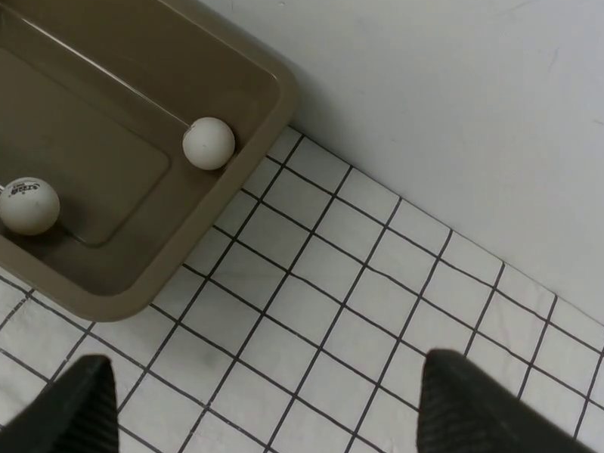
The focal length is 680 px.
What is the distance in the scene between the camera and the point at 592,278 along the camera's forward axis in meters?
0.537

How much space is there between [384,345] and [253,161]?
0.173 meters

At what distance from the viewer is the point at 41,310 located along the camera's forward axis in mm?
457

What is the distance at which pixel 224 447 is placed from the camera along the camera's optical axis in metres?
0.451

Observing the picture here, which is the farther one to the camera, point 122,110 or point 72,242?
point 122,110

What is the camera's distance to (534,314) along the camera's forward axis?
55.9cm

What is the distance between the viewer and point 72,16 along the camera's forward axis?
1.748ft

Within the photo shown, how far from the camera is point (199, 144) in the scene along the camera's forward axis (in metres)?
0.510

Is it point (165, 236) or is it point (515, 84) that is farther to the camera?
point (165, 236)

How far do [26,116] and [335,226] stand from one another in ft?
0.840

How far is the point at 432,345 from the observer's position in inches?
20.64

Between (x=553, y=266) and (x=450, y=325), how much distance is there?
0.094 m

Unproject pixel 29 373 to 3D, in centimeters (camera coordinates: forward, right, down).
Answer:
(43.7, -17.8, 9.7)

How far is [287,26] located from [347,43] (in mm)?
49

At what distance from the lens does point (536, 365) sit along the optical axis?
0.539 metres

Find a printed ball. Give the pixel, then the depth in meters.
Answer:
[28,206], 0.450 meters

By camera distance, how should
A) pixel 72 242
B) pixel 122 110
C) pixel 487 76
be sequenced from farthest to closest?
pixel 122 110 → pixel 72 242 → pixel 487 76

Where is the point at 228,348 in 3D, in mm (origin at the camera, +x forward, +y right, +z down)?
(481, -52, 86)
